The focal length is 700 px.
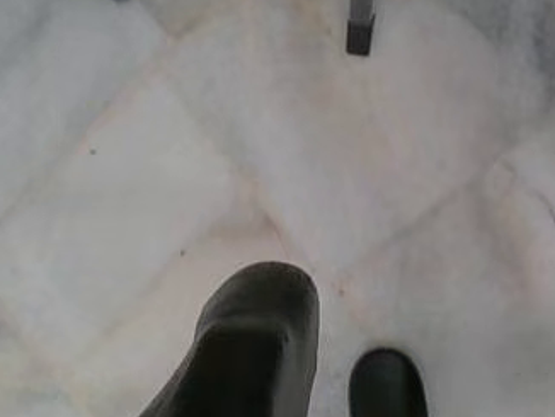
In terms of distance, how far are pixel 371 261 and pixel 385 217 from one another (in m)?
0.04

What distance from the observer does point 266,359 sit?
0.238ft

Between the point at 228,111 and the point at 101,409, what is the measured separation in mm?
308

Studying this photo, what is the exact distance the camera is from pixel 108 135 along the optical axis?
0.70 metres

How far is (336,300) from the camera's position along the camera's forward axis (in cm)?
65.6

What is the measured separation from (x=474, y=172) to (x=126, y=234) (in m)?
0.34

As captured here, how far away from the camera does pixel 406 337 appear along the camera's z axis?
64.3 centimetres

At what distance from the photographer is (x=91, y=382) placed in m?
0.69

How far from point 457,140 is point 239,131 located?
209 mm

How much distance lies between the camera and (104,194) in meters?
0.70

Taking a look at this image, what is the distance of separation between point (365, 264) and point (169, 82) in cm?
25.7

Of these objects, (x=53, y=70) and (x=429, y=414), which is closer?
(x=429, y=414)

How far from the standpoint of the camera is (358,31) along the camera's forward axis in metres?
0.65

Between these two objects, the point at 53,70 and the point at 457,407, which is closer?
the point at 457,407

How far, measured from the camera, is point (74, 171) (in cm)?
70.3

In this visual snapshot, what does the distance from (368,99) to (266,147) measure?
0.355ft

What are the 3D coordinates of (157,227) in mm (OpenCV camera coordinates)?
(-112, 18, 687)

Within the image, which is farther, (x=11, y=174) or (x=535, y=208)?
(x=11, y=174)

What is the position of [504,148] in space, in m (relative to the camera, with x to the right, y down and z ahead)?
(0.217, -0.058, 0.644)

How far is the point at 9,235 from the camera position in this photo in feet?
2.33

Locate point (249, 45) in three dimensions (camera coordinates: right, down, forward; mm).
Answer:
(-25, -157, 686)
